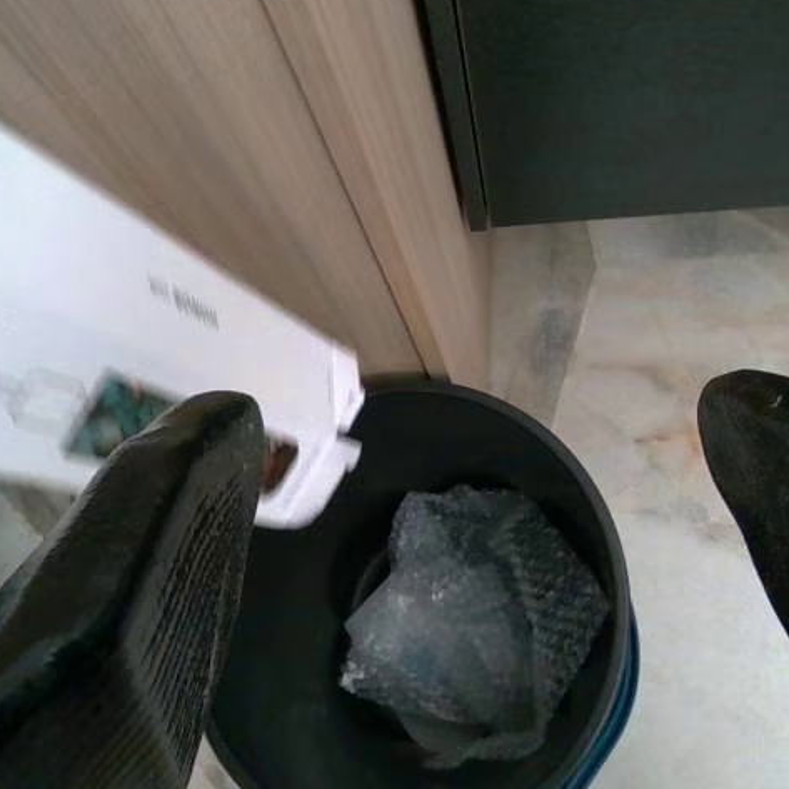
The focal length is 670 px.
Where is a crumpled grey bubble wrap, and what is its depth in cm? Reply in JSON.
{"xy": [474, 614], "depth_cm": 57.7}
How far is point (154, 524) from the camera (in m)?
0.063
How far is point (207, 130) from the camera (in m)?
0.276
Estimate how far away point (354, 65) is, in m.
0.256
